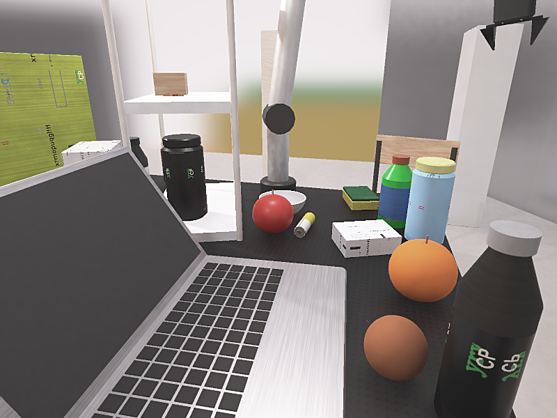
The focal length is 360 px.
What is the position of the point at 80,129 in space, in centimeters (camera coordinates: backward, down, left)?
(-63.8, -14.2, 35.5)

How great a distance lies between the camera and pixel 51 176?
1.197 ft

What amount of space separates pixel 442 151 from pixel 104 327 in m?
1.830

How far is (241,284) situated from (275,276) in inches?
1.86

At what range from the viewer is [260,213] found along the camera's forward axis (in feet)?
1.974

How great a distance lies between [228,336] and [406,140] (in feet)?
5.773

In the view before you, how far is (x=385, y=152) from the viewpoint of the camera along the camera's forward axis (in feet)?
6.449

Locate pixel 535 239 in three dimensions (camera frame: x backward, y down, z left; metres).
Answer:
(-0.226, 0.019, -0.163)

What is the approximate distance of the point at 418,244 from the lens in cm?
43.0

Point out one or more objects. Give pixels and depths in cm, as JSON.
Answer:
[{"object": "bottle", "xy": [395, 192], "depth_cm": 63.4}, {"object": "battery", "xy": [304, 224], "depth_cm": 62.2}, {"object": "jar", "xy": [185, 175], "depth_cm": 60.8}, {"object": "sponge", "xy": [361, 198], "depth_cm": 73.4}]

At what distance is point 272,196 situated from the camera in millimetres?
619

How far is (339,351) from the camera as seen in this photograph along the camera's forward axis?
1.142 ft

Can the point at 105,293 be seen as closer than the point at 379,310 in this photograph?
Yes

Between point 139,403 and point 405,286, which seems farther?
point 405,286

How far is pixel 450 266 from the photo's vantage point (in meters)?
0.411

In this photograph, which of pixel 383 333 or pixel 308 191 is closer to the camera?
pixel 383 333

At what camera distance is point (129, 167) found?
47.6 cm

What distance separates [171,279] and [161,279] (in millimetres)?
17
